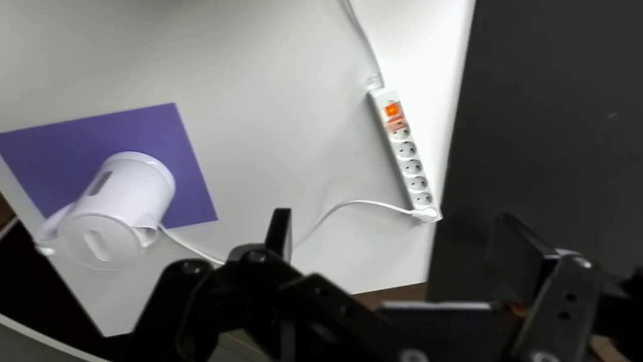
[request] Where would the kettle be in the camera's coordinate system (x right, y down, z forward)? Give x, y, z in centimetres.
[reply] (-31.1, 2.2, 58.0)
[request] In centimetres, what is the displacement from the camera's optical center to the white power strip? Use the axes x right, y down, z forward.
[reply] (17.2, -3.7, 73.5)
